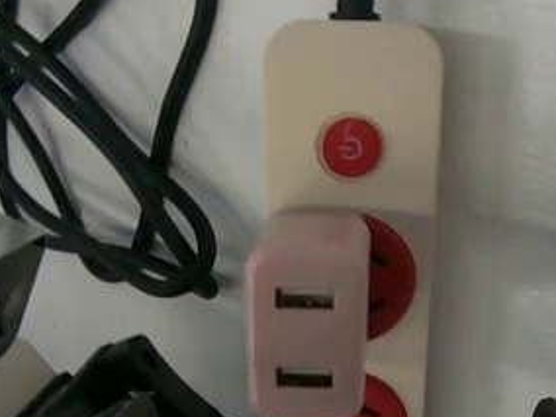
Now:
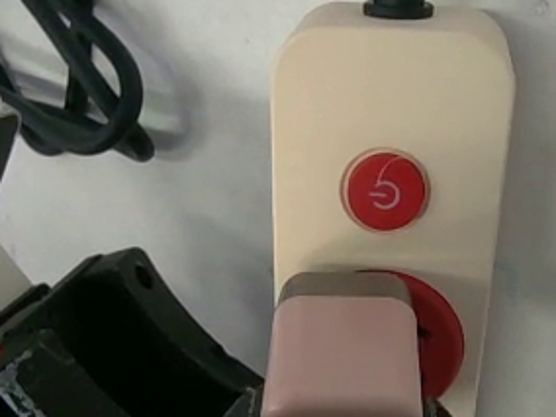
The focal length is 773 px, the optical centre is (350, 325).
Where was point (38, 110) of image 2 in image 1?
[108, 248]
